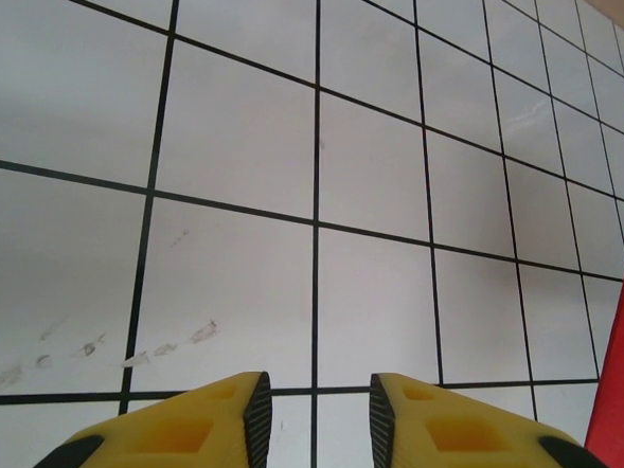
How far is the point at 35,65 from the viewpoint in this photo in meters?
0.206

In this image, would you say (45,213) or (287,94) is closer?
(45,213)

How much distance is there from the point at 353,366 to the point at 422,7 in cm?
32.3

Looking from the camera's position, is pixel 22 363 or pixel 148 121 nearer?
pixel 22 363

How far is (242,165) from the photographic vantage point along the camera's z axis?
0.249 m

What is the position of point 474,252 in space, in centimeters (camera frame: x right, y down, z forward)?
(13.0, 1.5, 33.3)

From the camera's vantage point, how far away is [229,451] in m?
0.060

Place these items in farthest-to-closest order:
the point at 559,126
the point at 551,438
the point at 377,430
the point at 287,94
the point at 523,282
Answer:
the point at 559,126 > the point at 523,282 > the point at 287,94 > the point at 377,430 > the point at 551,438

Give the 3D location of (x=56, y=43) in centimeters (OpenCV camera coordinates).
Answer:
(-13.0, -9.7, 21.4)

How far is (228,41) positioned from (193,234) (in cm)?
13.0

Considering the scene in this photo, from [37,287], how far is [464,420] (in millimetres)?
186

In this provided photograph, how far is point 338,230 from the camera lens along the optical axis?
0.273 m

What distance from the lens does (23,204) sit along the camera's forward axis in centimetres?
18.9

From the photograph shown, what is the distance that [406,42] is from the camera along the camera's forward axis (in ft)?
1.168

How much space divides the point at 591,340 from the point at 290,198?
32.7cm

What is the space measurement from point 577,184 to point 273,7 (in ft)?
1.190

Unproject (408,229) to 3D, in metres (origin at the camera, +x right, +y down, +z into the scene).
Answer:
(0.070, -0.003, 0.304)

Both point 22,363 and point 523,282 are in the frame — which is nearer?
point 22,363

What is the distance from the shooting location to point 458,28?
402mm

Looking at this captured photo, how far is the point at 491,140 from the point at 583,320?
190mm

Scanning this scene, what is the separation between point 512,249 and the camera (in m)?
0.360

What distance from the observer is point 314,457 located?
0.744ft

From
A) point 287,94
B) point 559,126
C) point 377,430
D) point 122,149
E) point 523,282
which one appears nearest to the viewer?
point 377,430
